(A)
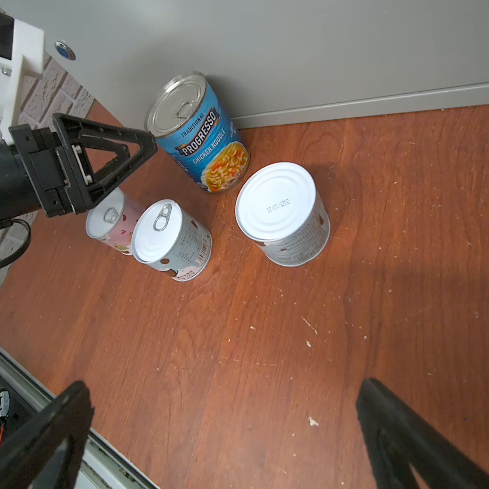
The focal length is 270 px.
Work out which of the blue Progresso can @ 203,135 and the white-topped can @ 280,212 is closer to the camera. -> the white-topped can
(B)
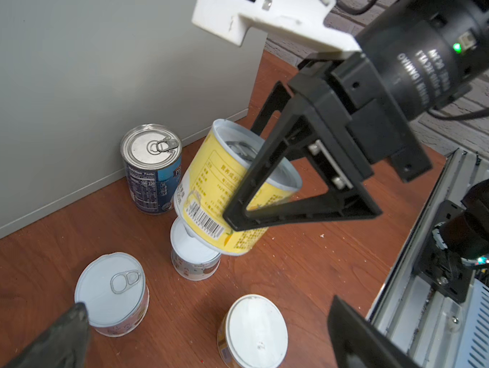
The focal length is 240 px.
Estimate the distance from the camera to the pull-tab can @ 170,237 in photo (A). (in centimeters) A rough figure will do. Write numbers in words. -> thirty centimetres
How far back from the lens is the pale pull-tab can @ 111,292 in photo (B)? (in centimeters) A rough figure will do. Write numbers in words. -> twenty-seven centimetres
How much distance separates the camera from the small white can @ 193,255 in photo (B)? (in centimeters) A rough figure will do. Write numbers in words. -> thirty-one centimetres
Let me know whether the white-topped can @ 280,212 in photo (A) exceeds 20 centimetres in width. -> no
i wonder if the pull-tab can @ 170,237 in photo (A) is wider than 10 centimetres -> no
